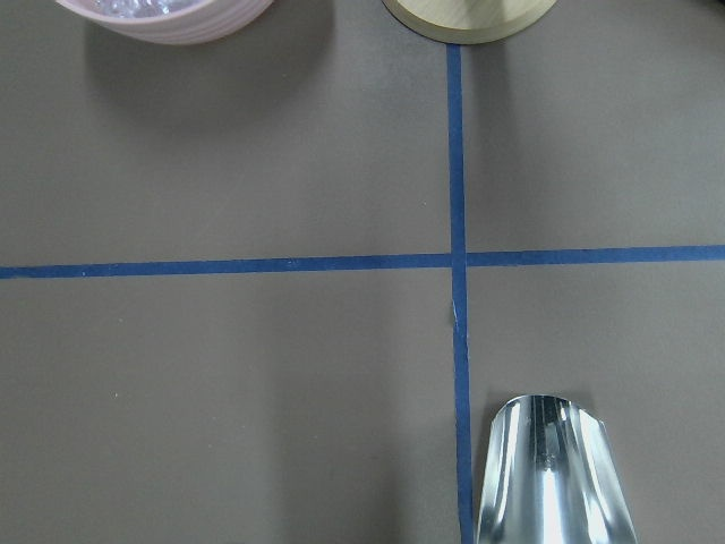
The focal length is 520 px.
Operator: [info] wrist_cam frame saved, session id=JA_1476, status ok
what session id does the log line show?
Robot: the session id in the log is JA_1476.
Operator: How much distance separates the camera from pixel (269, 117)?
Robot: Its depth is about 39.7 cm.
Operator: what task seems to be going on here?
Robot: can't tell from this photo
Operator: What distance is the spot @ (551, 469) from the camera at?
Robot: 33.9 cm or so.
Operator: What's the depth to pixel (47, 526)?
Robot: Around 39.8 cm.
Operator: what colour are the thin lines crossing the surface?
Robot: blue
Operator: Estimate depth: pixel (651, 58).
Robot: That's 36.5 cm.
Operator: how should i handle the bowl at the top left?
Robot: keep it level so nothing spills
